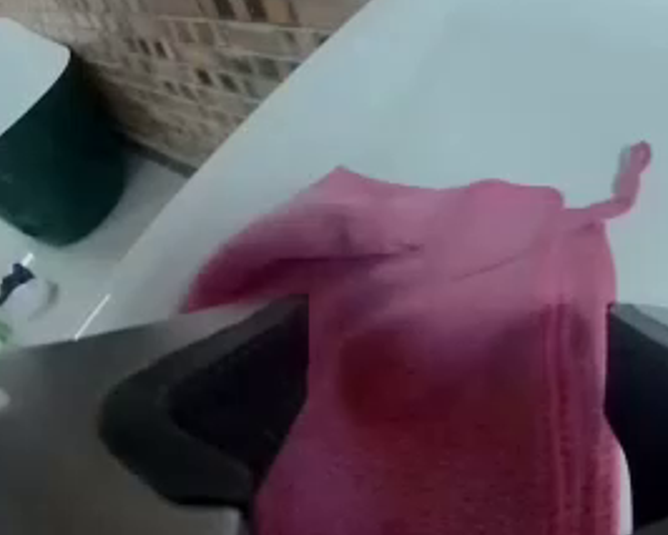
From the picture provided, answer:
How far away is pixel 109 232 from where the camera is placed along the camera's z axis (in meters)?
1.45

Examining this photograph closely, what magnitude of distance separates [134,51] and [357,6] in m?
0.76

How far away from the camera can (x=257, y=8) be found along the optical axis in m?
0.50

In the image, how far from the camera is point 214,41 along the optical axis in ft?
2.09

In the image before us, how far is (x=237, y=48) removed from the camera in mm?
621

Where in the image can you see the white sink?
(526, 6)

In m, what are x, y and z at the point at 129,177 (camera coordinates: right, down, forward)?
(-0.811, -0.300, 1.471)

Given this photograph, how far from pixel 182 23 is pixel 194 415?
2.623 ft

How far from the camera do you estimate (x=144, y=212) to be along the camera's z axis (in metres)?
1.39

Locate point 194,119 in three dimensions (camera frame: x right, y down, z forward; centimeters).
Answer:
(-39.9, -37.7, 101.0)

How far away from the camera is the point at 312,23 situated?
0.47 metres

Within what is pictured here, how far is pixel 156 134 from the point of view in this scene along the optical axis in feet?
4.30

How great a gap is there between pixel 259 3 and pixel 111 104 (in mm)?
1179

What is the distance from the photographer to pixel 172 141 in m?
1.29

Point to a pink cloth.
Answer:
(453, 393)
